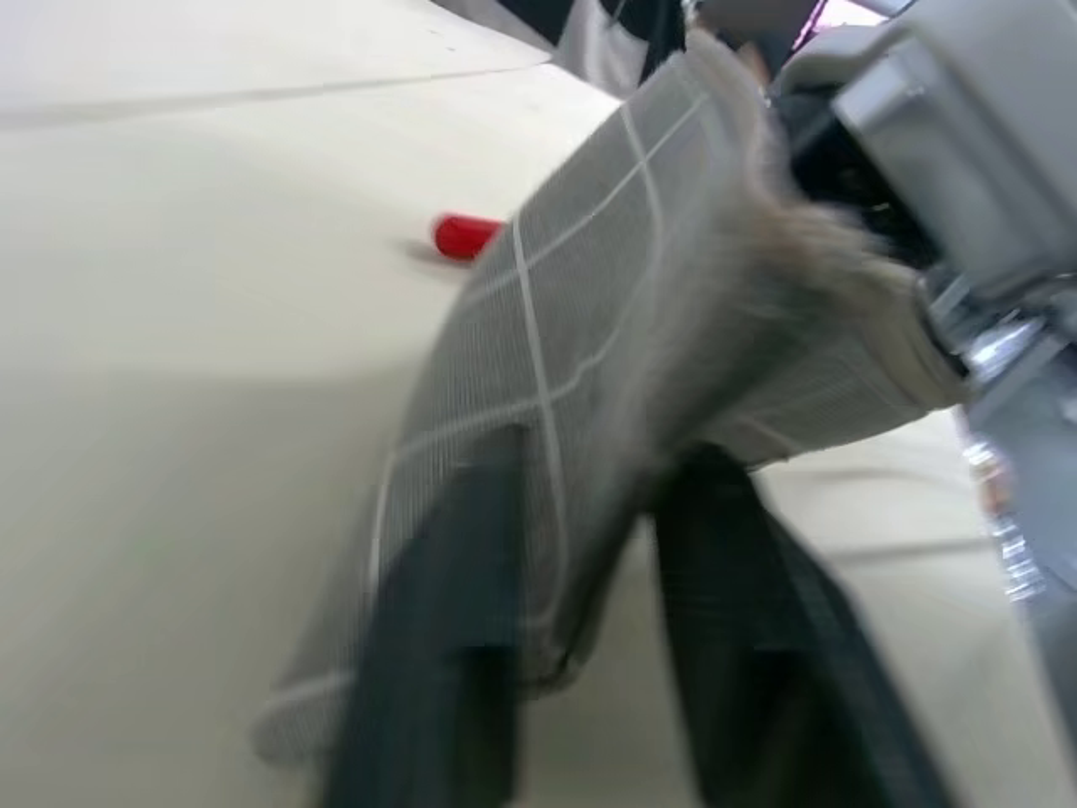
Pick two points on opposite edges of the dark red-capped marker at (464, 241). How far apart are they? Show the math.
True size ≈ 1.7 cm
Endpoints: (462, 259), (469, 218)
Size in the image = √((469 − 462)² + (259 − 218)²) = 42 px
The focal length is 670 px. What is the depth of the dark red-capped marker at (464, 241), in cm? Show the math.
Depth = focal length × true size ÷ size in the image = 670 × 1.7 ÷ 42 = 27.1 cm
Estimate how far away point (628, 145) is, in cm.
13.2
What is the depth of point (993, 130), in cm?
8.5
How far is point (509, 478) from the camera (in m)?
0.076
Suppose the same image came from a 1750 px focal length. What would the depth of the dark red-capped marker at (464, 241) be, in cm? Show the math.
Depth = focal length × true size ÷ size in the image = 1750 × 1.7 ÷ 42 = 70.8 cm
